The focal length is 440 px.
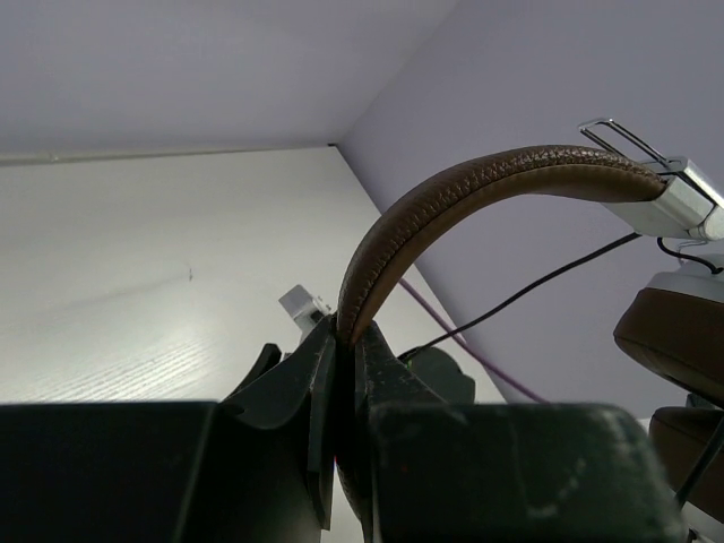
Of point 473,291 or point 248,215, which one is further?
point 473,291

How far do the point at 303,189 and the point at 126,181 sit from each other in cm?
30.6

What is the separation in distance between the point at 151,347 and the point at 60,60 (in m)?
0.309

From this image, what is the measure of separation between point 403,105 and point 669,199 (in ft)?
2.544

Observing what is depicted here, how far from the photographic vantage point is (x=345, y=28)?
2.110 feet

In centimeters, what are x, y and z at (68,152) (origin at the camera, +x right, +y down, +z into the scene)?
(-37.2, -15.8, 54.9)

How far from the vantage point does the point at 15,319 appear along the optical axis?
0.425 meters

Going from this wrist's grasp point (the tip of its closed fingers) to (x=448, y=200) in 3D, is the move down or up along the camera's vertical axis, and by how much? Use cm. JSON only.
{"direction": "up", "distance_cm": 3.7}

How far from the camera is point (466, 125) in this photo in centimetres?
78.2

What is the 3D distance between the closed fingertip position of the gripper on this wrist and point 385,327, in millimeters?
608

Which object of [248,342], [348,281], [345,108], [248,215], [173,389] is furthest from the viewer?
[345,108]

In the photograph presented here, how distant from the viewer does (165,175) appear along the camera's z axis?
62.4cm

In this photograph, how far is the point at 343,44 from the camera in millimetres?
673

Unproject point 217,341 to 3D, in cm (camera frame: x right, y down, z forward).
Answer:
(-18.3, 7.8, 54.7)

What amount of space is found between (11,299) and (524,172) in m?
0.502

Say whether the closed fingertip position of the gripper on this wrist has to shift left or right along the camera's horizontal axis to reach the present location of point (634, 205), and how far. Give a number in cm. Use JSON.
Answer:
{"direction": "right", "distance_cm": 9.2}

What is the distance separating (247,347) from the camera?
56.8 centimetres

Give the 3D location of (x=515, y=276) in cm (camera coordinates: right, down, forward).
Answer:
(27.1, -0.2, 79.8)

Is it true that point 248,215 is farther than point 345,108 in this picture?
No

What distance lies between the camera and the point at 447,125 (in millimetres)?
804

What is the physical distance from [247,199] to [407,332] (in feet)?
1.154

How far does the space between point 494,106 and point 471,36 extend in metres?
0.124

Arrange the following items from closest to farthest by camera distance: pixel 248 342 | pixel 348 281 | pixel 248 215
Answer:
pixel 348 281
pixel 248 342
pixel 248 215

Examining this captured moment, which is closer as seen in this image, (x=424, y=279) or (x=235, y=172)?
(x=235, y=172)

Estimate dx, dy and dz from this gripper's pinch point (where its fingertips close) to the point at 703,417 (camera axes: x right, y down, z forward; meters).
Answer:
(0.128, 0.034, 0.009)

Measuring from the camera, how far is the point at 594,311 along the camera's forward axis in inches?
28.79

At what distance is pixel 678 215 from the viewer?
139 millimetres
